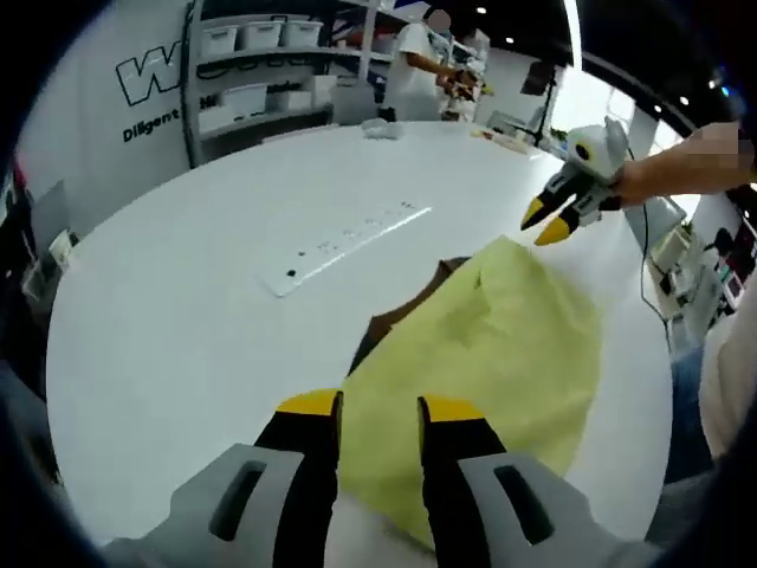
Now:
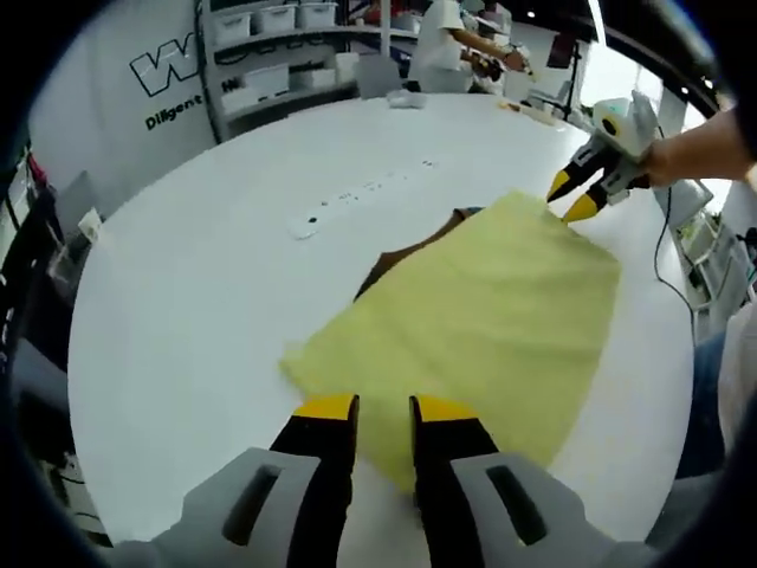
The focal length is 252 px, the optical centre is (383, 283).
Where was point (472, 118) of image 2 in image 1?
[449, 150]
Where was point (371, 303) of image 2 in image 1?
[369, 374]
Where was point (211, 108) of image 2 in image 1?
[187, 124]
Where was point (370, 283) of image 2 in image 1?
[364, 354]
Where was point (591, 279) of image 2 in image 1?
[577, 324]
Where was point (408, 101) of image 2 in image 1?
[384, 131]
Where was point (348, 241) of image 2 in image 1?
[332, 301]
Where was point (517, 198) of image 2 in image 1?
[502, 242]
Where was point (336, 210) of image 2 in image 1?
[315, 261]
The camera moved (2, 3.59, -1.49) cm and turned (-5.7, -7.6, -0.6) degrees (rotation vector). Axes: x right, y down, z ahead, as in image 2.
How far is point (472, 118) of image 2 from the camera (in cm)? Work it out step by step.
In image 1: (449, 150)
Lens distortion: too large to triangulate
Depth by eye ≈ 65.3 cm
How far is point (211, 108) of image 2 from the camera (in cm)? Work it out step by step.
In image 1: (187, 124)
Lens distortion: too large to triangulate
Depth by eye ≈ 135.1 cm
